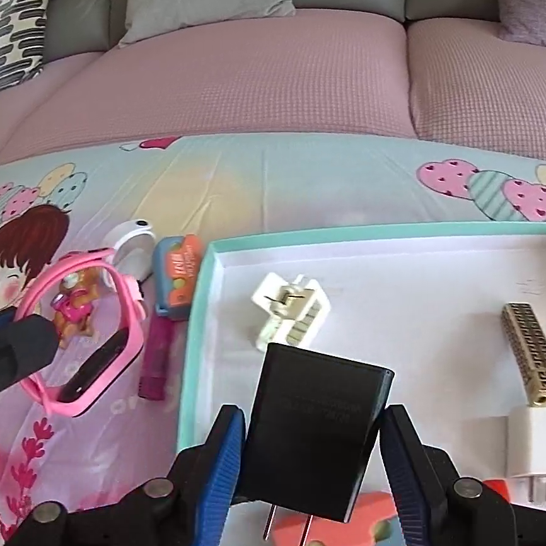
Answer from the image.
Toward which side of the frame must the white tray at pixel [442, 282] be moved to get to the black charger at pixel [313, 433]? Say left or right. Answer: left
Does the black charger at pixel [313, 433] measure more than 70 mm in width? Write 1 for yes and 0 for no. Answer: 0
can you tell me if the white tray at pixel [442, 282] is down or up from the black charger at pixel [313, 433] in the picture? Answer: up
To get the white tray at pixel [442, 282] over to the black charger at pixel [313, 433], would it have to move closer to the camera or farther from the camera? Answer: closer
